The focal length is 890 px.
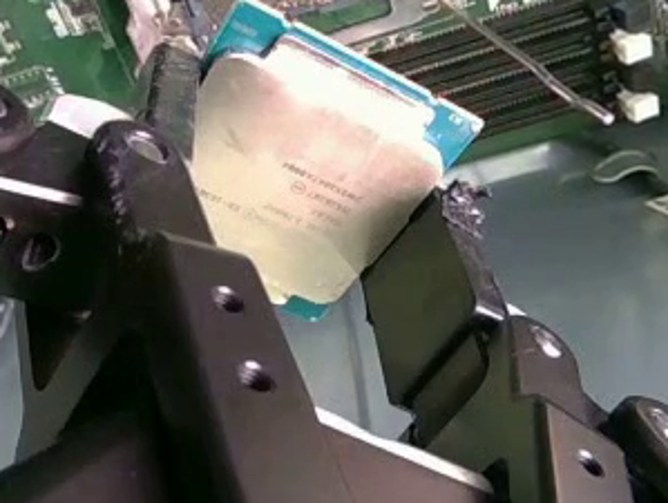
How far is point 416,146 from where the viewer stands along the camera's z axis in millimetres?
140

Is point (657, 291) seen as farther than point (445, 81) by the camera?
No

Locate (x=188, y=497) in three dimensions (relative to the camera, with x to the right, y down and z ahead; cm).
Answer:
(-1.1, 1.9, 6.9)

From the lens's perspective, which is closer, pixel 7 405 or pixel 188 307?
pixel 188 307

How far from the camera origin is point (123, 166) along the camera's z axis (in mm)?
105

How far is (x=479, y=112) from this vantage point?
0.914 ft

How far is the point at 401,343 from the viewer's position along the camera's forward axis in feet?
0.448

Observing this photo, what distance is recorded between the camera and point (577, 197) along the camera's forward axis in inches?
10.78

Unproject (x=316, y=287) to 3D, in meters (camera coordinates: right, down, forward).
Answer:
(-0.003, 0.006, 0.160)

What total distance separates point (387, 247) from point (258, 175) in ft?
0.085

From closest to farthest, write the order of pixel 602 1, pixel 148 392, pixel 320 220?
pixel 148 392 < pixel 320 220 < pixel 602 1

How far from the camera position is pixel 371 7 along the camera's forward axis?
0.253 meters

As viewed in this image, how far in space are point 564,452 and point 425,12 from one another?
18.4 cm

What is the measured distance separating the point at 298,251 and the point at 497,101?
142mm

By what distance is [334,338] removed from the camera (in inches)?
9.83

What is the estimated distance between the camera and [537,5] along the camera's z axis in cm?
25.8

